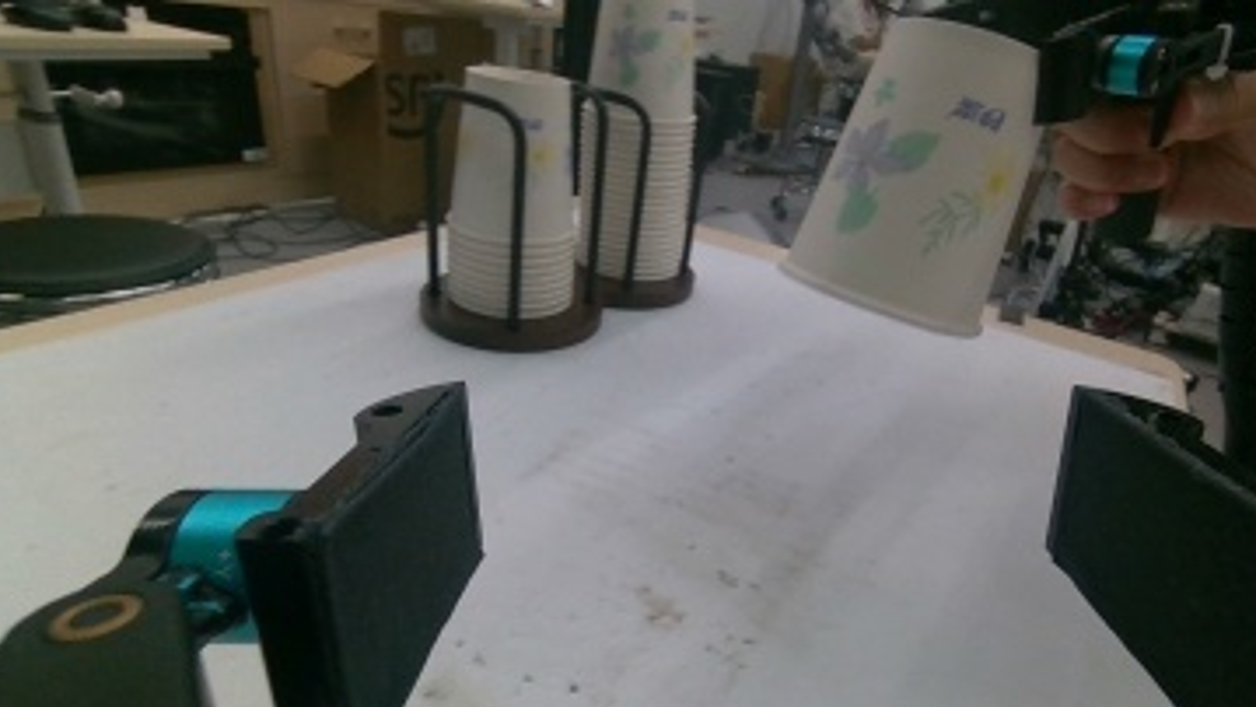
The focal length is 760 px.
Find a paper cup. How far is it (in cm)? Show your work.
Location: (900, 243)
Edges: (841, 141), (1017, 200)
Apparent size = sqrt((1017 - 841)^2 + (200 - 141)^2) = 186 px
True size ≈ 5.7 cm
Depth = focal length * true size / apparent size = 760 * 5.7 / 186 = 23.3 cm
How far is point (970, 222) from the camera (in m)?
0.230
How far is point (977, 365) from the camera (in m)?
0.500
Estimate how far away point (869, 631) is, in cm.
26.5
